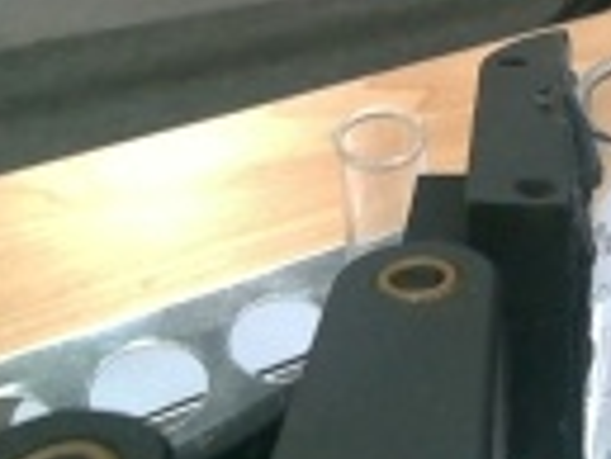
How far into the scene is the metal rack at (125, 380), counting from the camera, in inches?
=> 7.2 inches
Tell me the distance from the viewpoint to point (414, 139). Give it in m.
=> 0.169 meters
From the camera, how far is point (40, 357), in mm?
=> 188 millimeters
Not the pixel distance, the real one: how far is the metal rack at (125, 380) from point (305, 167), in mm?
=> 185 millimeters
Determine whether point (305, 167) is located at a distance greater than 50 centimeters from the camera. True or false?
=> False
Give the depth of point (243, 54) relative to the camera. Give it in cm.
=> 155.2 centimeters
